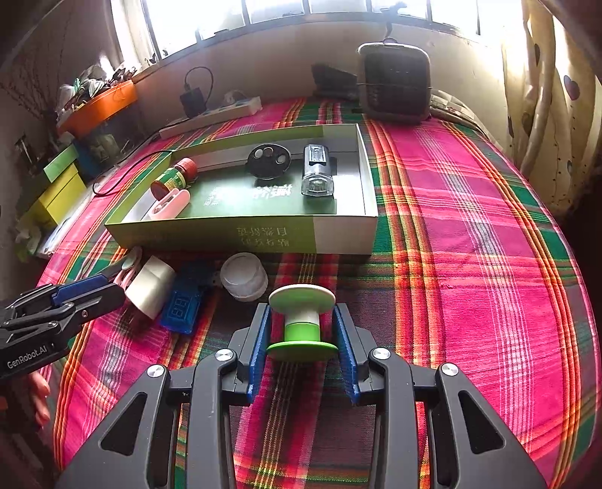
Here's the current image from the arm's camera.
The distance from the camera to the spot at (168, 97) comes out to 47cm.
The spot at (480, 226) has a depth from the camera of 15cm.
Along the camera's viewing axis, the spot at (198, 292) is 14cm out.
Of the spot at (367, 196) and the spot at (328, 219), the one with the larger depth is the spot at (367, 196).
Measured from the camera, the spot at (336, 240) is 14cm away.
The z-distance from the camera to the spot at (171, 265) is 17cm.
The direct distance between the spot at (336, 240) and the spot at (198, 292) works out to 10cm.
